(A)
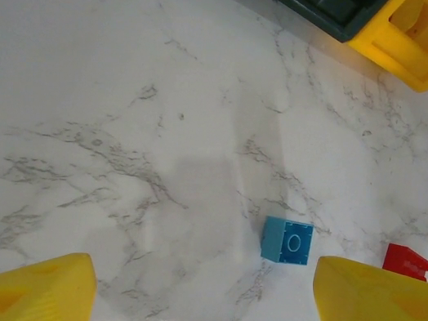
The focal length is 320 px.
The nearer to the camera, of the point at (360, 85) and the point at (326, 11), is the point at (326, 11).
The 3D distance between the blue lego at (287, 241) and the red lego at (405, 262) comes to 6.8 inches.
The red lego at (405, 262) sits 12.9 inches from the camera.
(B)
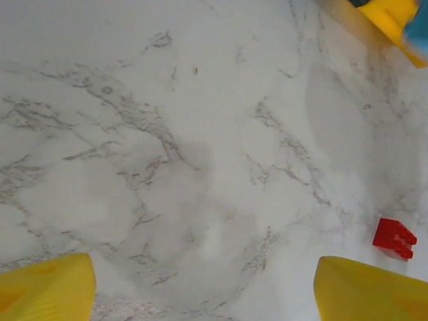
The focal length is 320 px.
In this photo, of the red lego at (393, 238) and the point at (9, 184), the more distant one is the red lego at (393, 238).
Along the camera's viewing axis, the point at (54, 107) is 5.9 inches out.
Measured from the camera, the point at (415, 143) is 15.4 inches away.
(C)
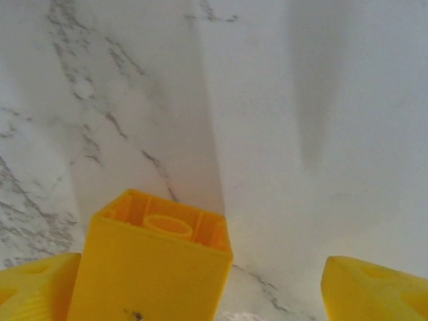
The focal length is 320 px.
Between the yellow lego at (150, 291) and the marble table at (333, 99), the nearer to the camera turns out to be the yellow lego.
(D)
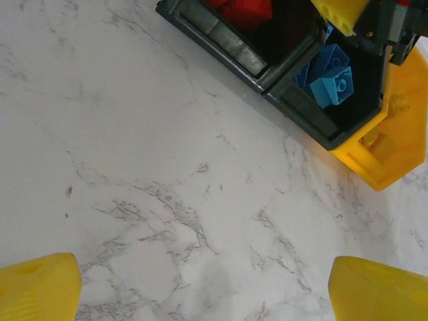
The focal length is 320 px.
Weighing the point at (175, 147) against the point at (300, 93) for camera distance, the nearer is the point at (175, 147).
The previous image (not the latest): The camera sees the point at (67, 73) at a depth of 3.7 inches.
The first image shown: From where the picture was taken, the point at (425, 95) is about 14.9 inches away.
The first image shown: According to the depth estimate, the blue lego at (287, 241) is 9.3 inches from the camera.
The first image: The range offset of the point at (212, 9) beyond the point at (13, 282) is 6.1 inches.
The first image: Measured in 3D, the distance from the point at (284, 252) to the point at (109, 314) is 5.0 inches.
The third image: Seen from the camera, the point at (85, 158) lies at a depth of 3.8 inches.
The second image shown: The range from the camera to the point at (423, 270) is 17.1 inches.
